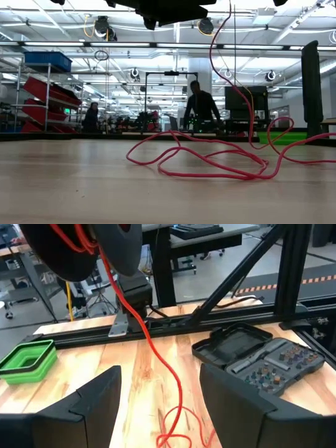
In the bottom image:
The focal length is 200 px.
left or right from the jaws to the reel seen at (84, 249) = left
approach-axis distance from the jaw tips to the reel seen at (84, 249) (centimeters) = 2
